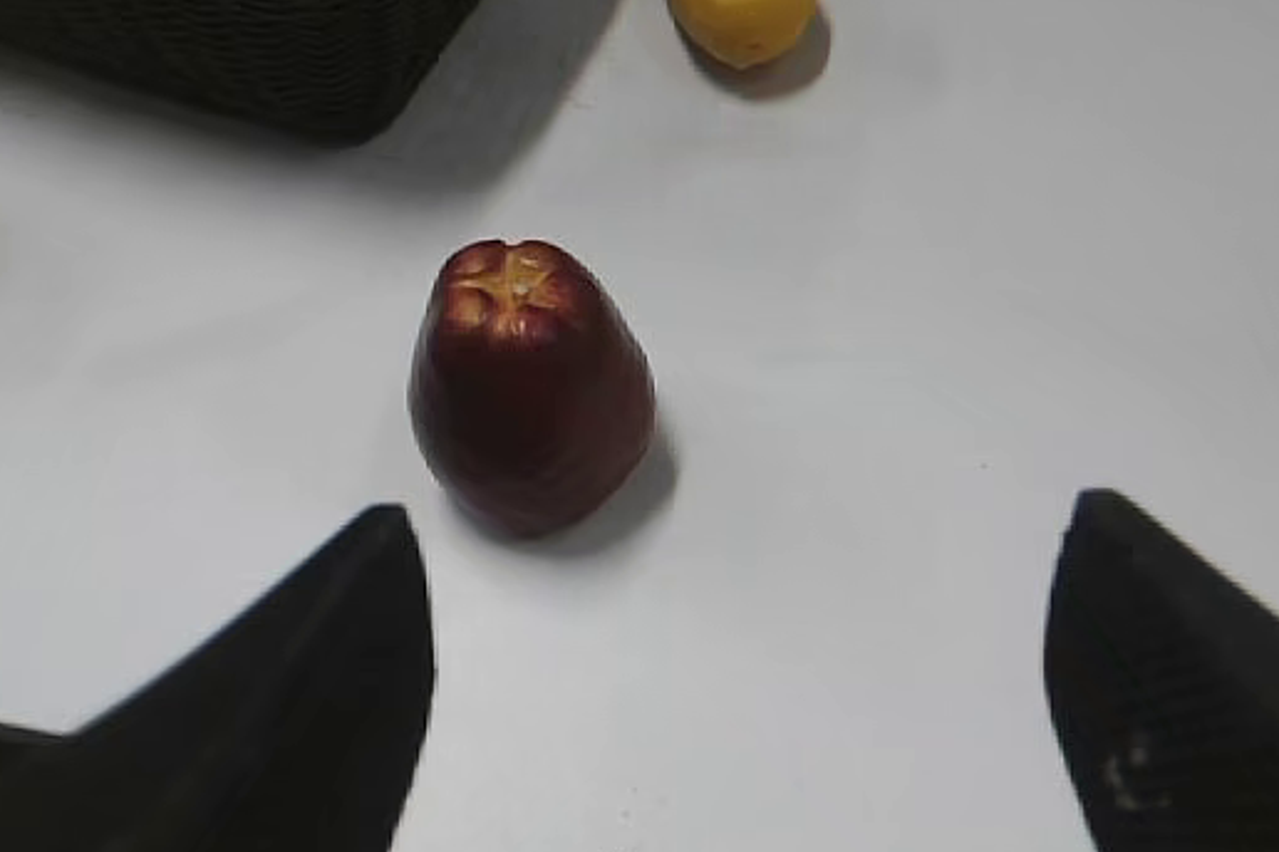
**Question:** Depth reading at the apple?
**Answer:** It's roughly 12.8 inches from the lens.

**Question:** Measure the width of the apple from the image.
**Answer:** I'd estimate 2.7 inches.

